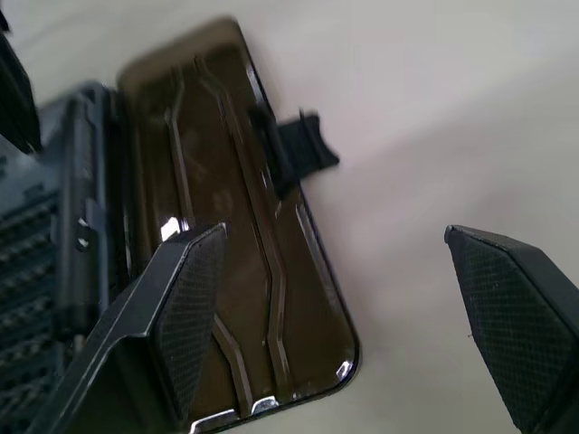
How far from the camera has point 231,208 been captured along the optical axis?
16.6cm

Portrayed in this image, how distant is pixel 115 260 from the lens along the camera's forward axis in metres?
0.16

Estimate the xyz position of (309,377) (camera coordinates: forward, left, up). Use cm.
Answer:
(12.3, -0.9, -5.6)

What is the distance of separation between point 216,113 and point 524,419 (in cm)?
17.7

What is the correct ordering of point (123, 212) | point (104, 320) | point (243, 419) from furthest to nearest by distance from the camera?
point (123, 212)
point (243, 419)
point (104, 320)

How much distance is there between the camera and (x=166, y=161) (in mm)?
190

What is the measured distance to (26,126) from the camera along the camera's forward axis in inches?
7.54

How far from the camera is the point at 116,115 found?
21.4cm

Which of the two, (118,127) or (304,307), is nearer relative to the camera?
(304,307)

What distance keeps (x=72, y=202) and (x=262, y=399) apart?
12.5 centimetres

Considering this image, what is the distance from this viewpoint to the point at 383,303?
128 millimetres

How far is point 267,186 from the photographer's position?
0.17 meters

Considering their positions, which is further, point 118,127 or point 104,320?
point 118,127

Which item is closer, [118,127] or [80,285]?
[80,285]

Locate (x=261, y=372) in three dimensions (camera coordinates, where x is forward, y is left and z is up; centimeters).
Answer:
(13.0, 0.8, -5.7)

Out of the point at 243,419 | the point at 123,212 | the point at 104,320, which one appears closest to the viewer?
the point at 104,320

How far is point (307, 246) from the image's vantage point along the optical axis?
14.6 centimetres

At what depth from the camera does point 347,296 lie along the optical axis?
0.441ft

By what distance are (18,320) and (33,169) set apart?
0.08m

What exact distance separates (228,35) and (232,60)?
2.2 cm

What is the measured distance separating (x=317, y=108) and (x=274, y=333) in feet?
0.36

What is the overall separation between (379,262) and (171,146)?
127 millimetres

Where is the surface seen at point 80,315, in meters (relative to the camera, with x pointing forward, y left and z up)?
(0.141, 0.081, -0.039)
